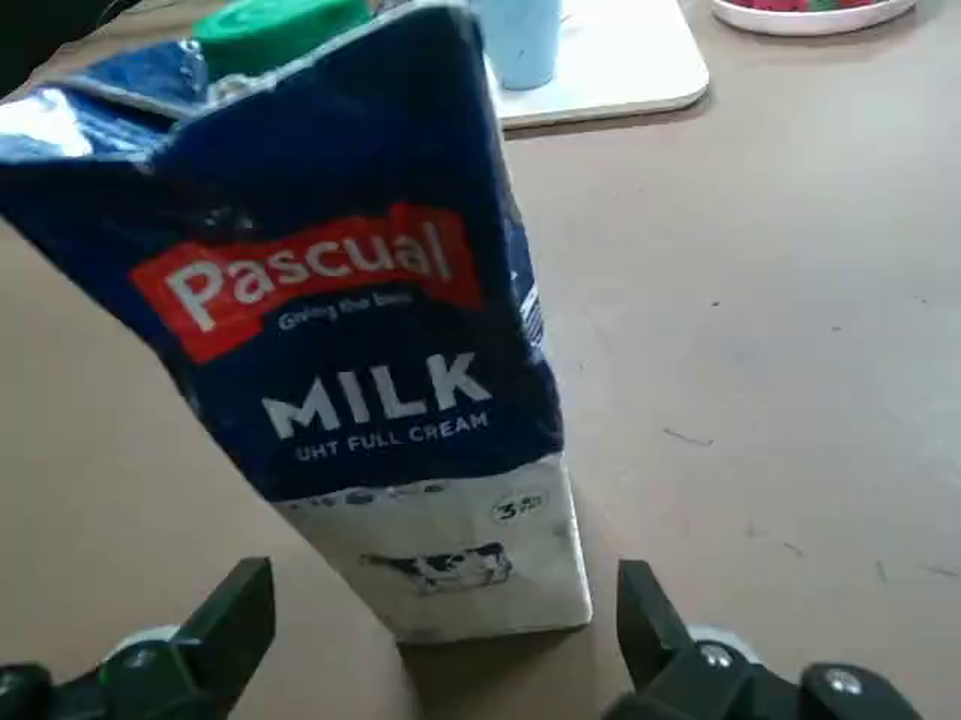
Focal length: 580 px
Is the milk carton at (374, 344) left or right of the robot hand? Left.
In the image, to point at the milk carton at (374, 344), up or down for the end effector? Up.
